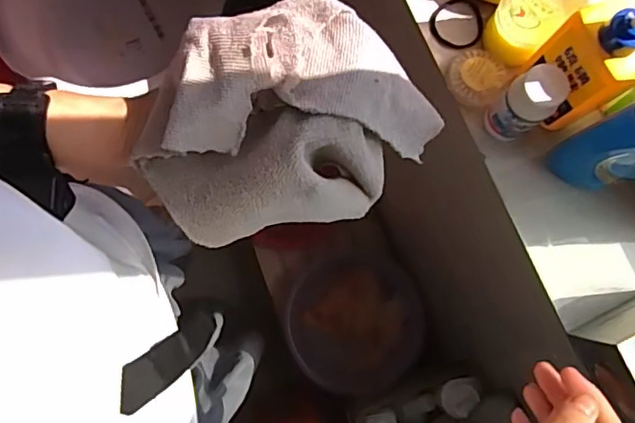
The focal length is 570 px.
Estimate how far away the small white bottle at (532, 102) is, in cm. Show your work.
Endpoints: (487, 131), (564, 74)
Physical size: about 8.5 cm
Size in the image = sqrt((564 - 487)^2 + (131 - 74)^2) = 96 px
Depth = focal length * physical size / size in the image = 570 * 8.5 / 96 = 50.5 cm
